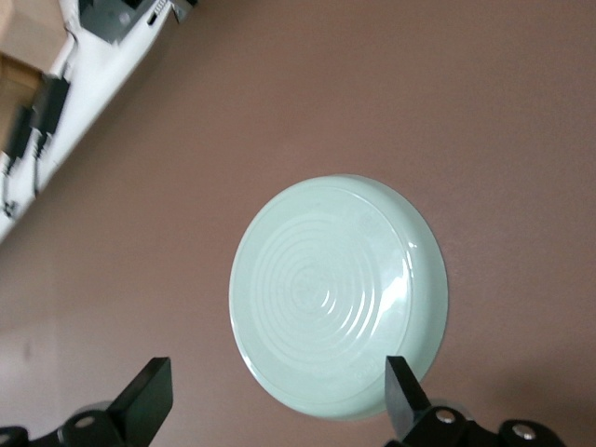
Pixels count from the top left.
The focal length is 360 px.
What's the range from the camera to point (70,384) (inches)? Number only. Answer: 18.3
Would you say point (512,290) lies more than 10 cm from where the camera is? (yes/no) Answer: Yes.
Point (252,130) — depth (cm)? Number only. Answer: 35.1
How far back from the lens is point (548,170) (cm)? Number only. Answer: 20.3
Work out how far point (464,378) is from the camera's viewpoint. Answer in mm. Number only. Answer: 208
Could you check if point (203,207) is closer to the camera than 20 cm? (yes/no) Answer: No.
